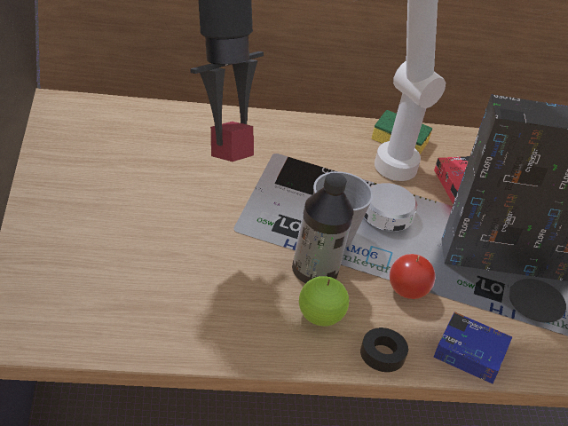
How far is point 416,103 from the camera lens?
1.522m

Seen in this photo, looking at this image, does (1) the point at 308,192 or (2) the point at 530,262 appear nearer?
(2) the point at 530,262

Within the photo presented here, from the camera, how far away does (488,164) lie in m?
1.352

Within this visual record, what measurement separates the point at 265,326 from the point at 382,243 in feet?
0.864

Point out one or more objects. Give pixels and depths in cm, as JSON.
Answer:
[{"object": "block", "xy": [233, 141], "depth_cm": 130.3}, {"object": "bottle", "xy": [323, 231], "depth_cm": 133.5}]

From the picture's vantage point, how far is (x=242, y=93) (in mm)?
1321

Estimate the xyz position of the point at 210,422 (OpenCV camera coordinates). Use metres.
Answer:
(-0.152, 0.435, 2.000)

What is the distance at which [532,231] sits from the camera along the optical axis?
142.8cm

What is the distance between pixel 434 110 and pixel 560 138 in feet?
2.174

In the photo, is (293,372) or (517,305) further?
(517,305)

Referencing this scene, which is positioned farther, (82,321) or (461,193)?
(461,193)

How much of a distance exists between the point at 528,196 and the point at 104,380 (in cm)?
64.6

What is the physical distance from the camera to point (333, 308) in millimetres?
1310

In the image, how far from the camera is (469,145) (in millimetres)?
1731

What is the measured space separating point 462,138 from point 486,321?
44.9cm

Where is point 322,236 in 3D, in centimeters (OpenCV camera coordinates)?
(5.4, 3.3, 134.1)

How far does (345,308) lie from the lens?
1.325m

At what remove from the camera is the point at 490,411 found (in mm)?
2130
